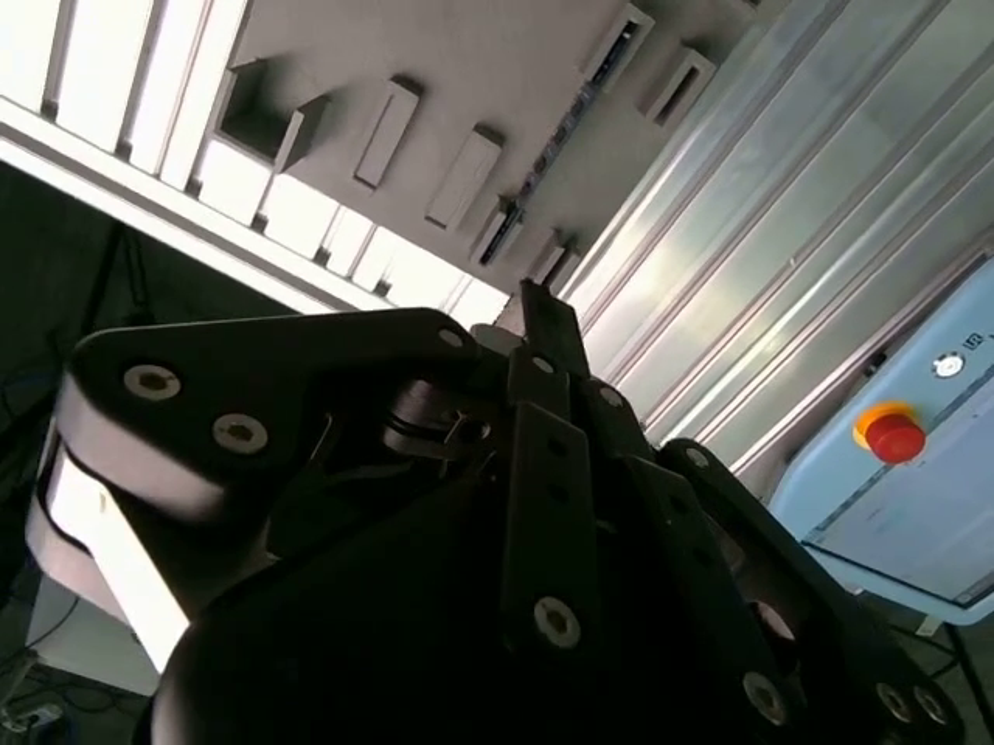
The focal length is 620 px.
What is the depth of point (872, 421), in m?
0.367
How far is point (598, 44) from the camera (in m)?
0.295
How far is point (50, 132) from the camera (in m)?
0.333
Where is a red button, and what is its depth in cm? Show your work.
Location: (895, 438)
Edge pixels: (877, 456), (913, 421)
Apparent span = √((913 − 877)² + (456 − 421)²) = 50 px
True span ≈ 2.8 cm
Depth = focal length × true span ÷ apparent span = 620 × 2.8 ÷ 50 = 34.7 cm
